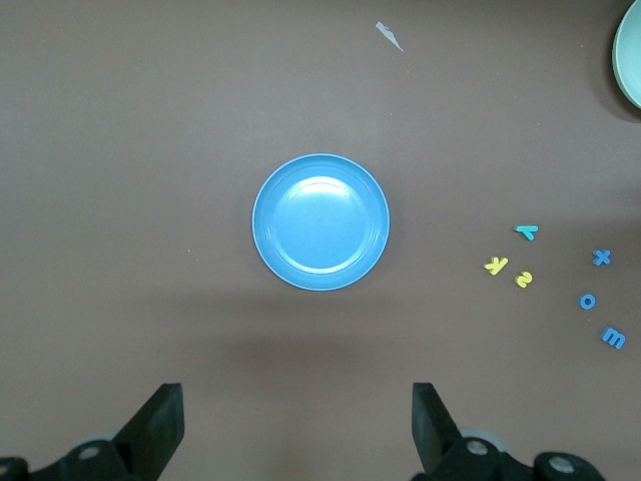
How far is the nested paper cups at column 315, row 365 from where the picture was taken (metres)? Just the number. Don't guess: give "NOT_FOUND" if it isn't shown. NOT_FOUND
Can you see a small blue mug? no
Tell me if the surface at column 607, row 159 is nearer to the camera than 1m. yes
